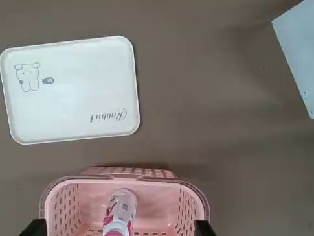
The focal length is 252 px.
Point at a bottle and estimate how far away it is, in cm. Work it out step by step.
Pixel: (116, 224)
Edges: (104, 218), (132, 226)
Size in the image = √((132 - 104)² + (226 - 218)²) = 29 px
Real size ≈ 5.2 cm
Distance = focal length × real size / size in the image = 252 × 5.2 / 29 = 45.2 cm
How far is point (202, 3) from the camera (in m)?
0.545
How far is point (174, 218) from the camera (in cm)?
60.1
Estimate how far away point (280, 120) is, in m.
0.576
